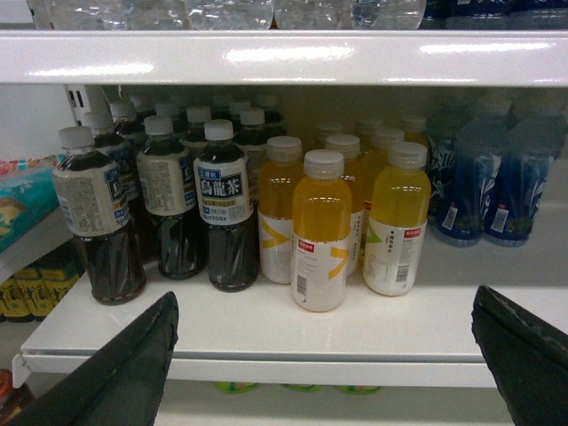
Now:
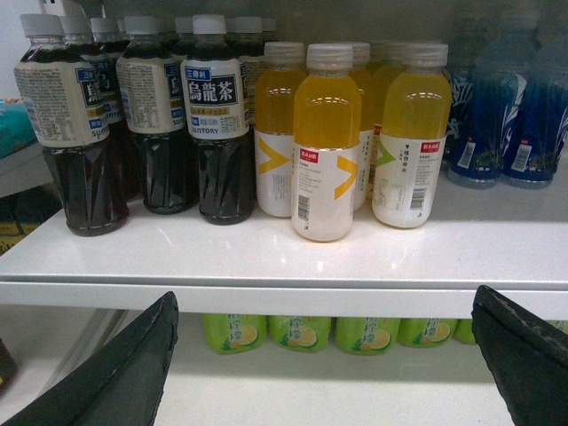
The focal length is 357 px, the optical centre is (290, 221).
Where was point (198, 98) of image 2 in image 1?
[209, 193]
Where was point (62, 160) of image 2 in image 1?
[90, 245]
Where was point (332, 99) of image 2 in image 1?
[326, 199]
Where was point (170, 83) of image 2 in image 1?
[184, 173]
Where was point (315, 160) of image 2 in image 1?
[311, 250]
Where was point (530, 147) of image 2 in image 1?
[507, 211]
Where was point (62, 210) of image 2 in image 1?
[87, 276]
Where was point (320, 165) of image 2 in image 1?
[316, 254]
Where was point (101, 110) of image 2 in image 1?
[124, 200]
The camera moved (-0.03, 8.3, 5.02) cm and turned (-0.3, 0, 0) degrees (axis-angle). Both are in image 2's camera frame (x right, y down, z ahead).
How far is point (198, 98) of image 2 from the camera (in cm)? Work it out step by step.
In image 1: (209, 193)
Lens distortion: small
With the camera's turn undone = (209, 193) rotated by (0.3, 0, 0) degrees = (209, 191)
Shift in y = 191 − 98 = 93 px
Pixels from centre = 191 − 221 = -30 px
Depth = (focal length × move down − pixels from centre × move ahead) ÷ shift = (357 × 8.3 − (-30) × 5.02) ÷ 93 = (2963.1 − (-150.6)) ÷ 93 = 3113.7 ÷ 93 = 33.5 cm
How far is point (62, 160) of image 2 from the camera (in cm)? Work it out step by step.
In image 1: (90, 245)
Lens distortion: small
With the camera's turn undone = (90, 245) rotated by (0.3, 0, 0) degrees = (90, 243)
Shift in y = 243 − 160 = 83 px
Pixels from centre = 243 − 221 = 22 px
Depth = (focal length × move down − pixels from centre × move ahead) ÷ shift = (357 × 8.3 − 22 × 5.02) ÷ 83 = (2963.1 − 110.44) ÷ 83 = 2852.66 ÷ 83 = 34.4 cm
